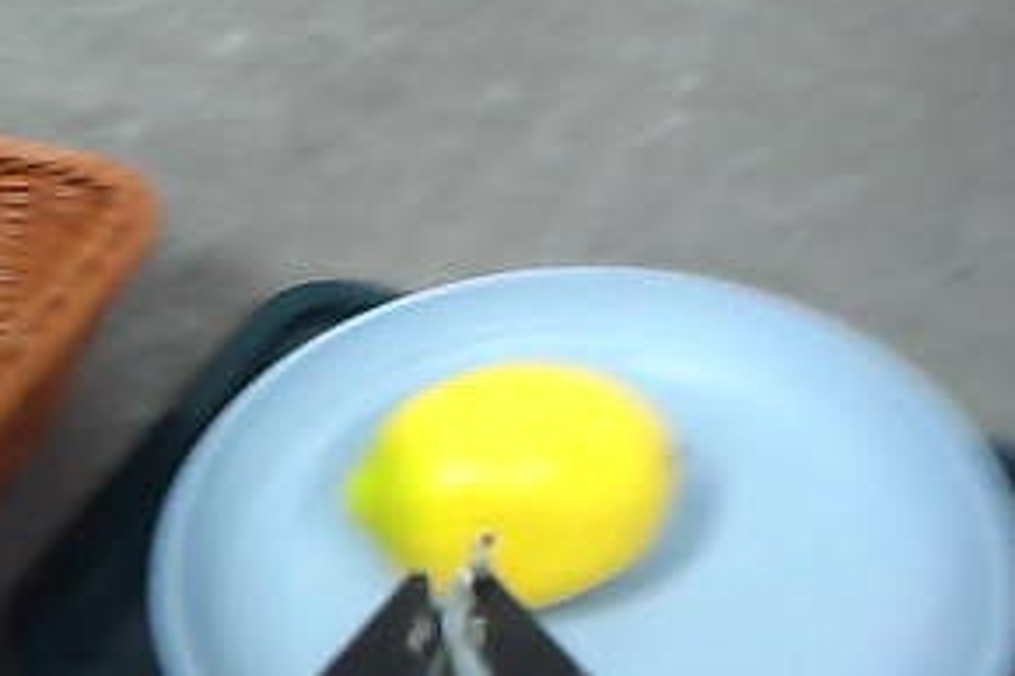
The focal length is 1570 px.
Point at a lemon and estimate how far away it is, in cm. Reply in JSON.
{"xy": [547, 457], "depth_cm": 34.9}
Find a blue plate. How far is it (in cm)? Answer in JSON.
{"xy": [813, 639], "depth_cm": 36.4}
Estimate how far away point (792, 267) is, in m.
0.489
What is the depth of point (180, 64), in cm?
61.0
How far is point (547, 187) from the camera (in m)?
0.531
